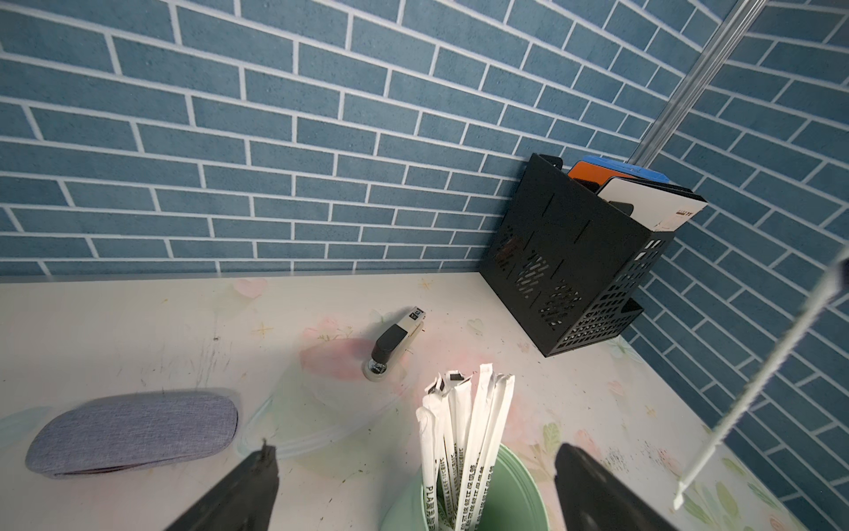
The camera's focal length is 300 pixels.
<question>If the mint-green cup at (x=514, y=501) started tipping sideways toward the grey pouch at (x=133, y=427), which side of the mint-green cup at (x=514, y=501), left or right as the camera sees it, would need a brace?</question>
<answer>left</answer>
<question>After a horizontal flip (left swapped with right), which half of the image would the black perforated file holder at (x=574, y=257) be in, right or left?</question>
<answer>left</answer>
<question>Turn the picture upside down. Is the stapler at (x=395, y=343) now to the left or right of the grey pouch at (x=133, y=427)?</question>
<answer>left</answer>
